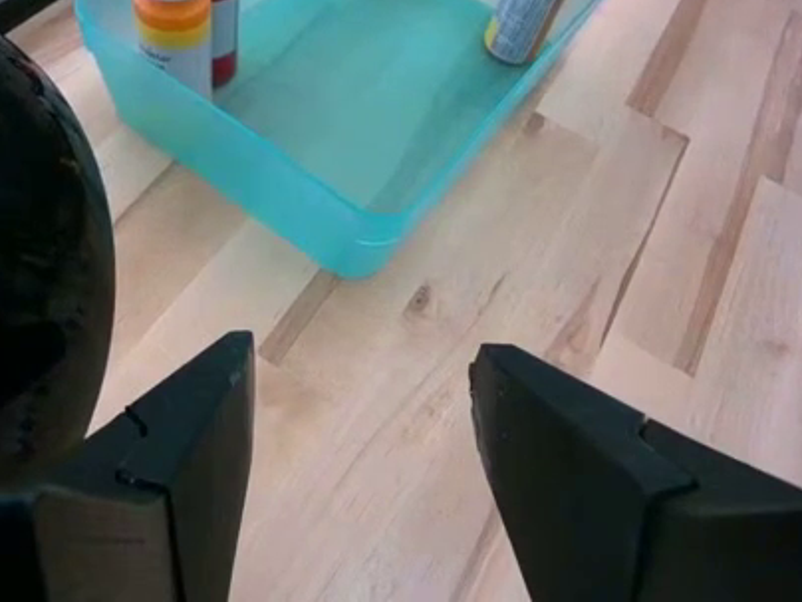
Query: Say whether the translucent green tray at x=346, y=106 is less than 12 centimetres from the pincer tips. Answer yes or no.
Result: No
